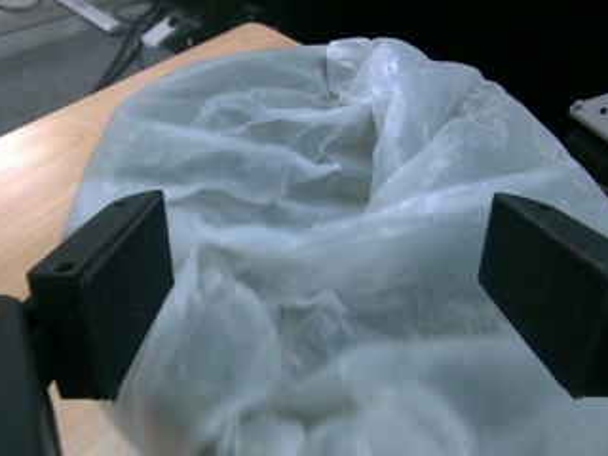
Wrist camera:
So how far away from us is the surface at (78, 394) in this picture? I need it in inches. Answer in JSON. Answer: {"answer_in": 2.9}
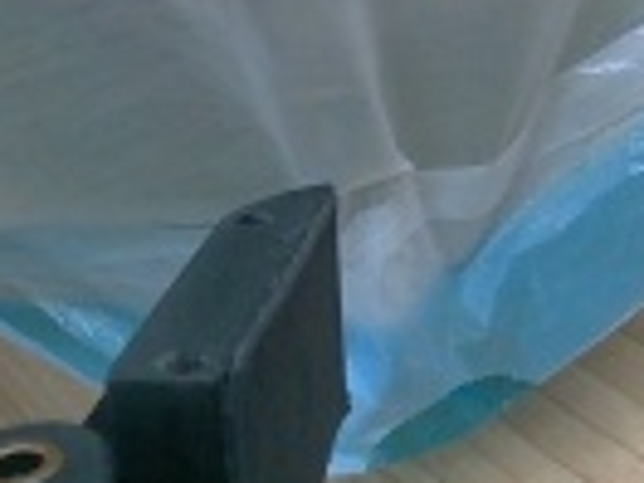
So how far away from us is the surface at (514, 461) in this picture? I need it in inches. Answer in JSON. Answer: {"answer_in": 7.3}
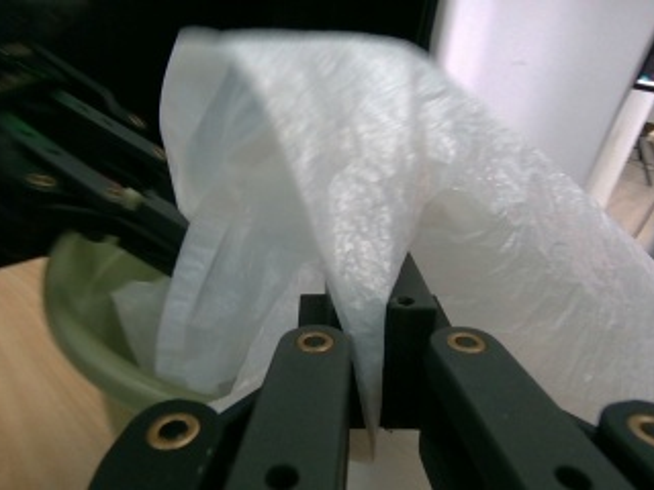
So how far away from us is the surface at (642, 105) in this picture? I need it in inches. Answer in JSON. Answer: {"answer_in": 67.9}
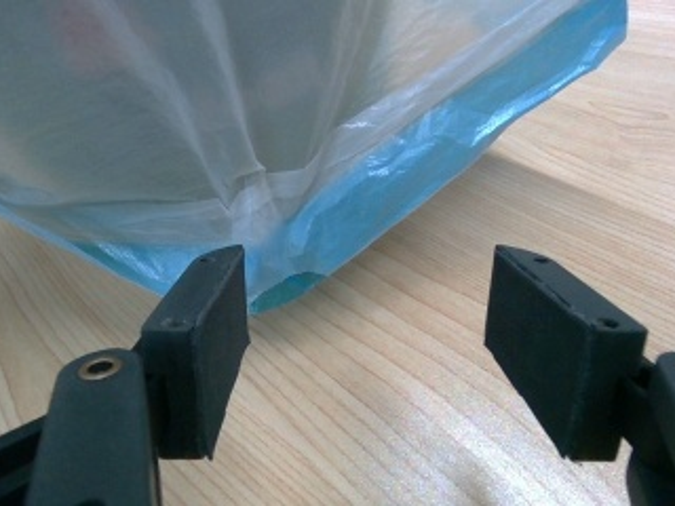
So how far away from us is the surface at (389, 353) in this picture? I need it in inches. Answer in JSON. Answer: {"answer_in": 6.5}
